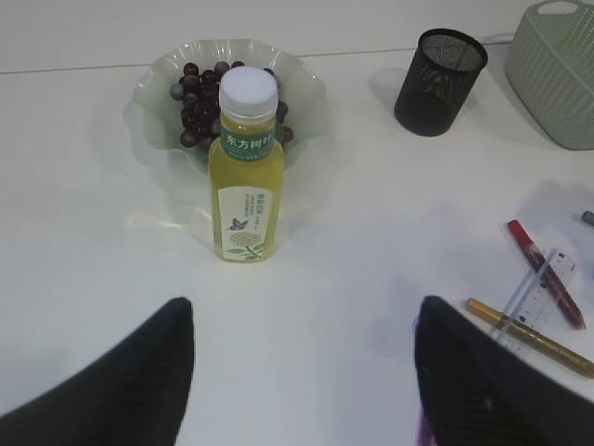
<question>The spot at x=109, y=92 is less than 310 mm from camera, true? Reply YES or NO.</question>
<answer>NO</answer>
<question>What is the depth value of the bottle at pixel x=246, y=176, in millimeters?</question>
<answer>351</answer>
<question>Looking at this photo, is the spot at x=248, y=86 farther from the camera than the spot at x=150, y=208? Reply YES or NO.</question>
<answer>NO</answer>
